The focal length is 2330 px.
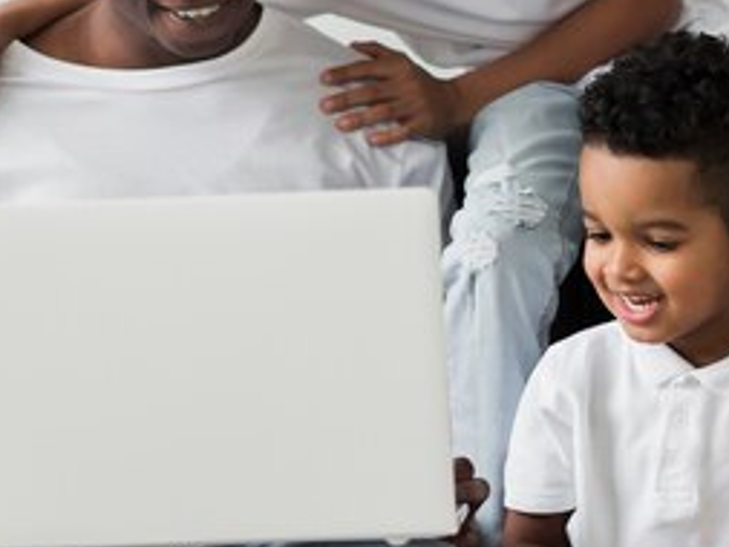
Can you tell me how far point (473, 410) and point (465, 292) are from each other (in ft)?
0.36

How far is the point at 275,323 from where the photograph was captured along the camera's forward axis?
1799 mm

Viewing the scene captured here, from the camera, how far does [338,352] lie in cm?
179

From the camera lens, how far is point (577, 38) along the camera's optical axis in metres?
2.35

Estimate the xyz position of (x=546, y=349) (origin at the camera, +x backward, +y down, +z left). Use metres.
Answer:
(-2.24, 0.07, -0.17)

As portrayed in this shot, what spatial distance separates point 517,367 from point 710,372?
8.6 inches

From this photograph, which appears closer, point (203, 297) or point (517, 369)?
point (203, 297)

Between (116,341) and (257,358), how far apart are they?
0.11 metres

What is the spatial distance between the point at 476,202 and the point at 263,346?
47 centimetres

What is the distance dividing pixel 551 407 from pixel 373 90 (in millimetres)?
395

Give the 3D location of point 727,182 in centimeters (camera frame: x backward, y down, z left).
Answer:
(-199, -8, -31)

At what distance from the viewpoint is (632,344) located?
6.80 ft

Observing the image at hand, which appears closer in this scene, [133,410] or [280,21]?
[133,410]

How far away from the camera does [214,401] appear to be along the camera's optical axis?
1.82 m

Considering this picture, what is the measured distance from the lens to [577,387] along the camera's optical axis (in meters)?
2.06

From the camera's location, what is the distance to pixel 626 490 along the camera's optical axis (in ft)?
6.74

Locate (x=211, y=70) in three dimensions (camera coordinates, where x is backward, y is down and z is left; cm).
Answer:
(-224, -19, 15)

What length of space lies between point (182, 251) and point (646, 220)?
416 mm

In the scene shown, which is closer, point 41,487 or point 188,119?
point 41,487

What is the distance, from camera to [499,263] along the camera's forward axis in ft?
7.12

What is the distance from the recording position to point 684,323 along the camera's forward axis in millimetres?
1989
